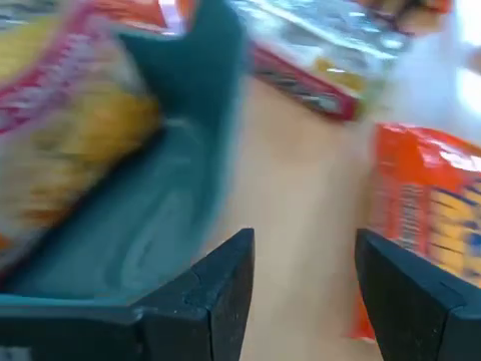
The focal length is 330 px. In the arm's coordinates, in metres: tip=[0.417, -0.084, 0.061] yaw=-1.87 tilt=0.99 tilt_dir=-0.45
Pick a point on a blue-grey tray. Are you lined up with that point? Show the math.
Blue-grey tray: at (141, 241)
Going straight down, the gripper lands at: (263, 300)
Error right in the picture ≈ -0.066 m
Error up in the picture ≈ 0.027 m
Picture right, in the arm's axes = (cos(yaw), sin(yaw)) = (cos(-1.87), sin(-1.87)) = (-0.295, -0.956)
Picture up, in the arm's axes = (-sin(yaw), cos(yaw)) = (0.956, -0.295)
Move = error right × picture right + error up × picture up = -0.066 × (-0.295, -0.956) + 0.027 × (0.956, -0.295) = (0.045, 0.055) m
Goal = tip + move = (0.417, -0.084) + (0.045, 0.055) = (0.462, -0.029) m
Distance to move = √(0.045² + 0.055²) = 0.071 m
Lined up (within 0.02 m)? 0.071 ≥ 0.02, so no
